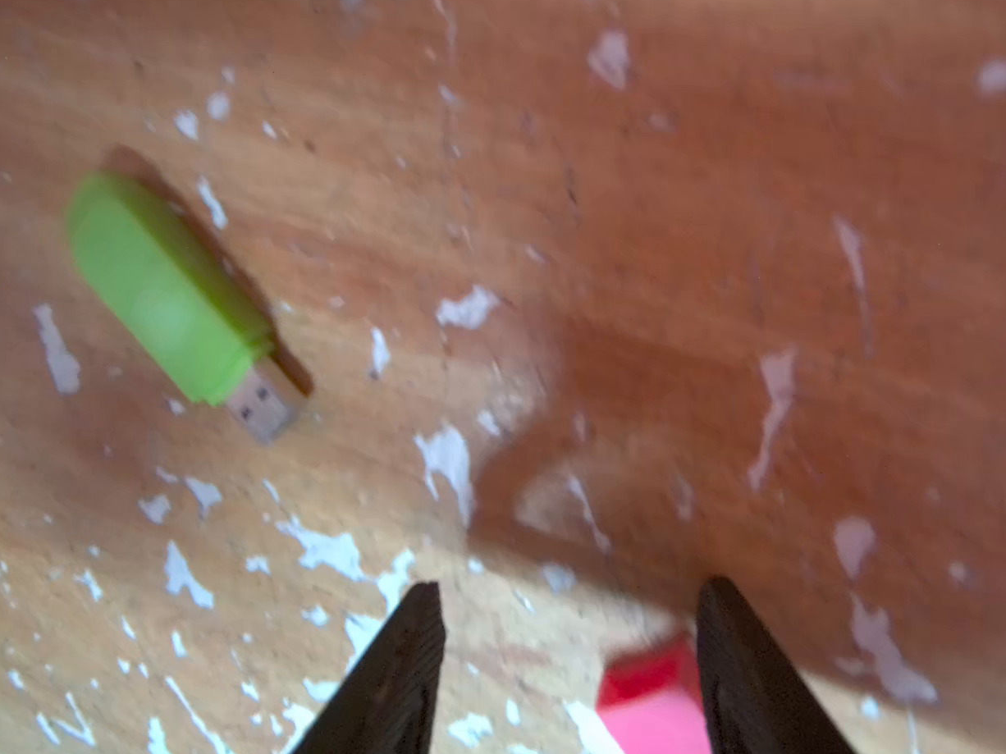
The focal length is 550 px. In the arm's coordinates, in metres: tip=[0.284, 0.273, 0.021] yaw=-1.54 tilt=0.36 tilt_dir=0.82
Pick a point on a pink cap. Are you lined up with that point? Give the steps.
Pink cap: pixel (652, 709)
Where the gripper would land: (587, 581)
Offset right in the image ~ 0.013 m
Offset up in the image ~ -0.018 m
Image right, in the arm's axes = (cos(yaw), sin(yaw)) = (cos(-1.54), sin(-1.54)) = (0.031, -1.000)
Image up, in the arm's axes = (-sin(yaw), cos(yaw)) = (1.000, 0.031)
Move = offset right * image right + offset up * image up = 0.013 * (0.031, -1.000) + (-0.018) * (1.000, 0.031) = (-0.018, -0.014) m
Goal = tip + move = (0.284, 0.273) + (-0.018, -0.014) = (0.266, 0.259) m
Distance to move = sqrt((-0.018)**2 + (-0.014)**2) = 0.023 m
Lined up (within 0.02 m)? 0.023 >= 0.02, so no
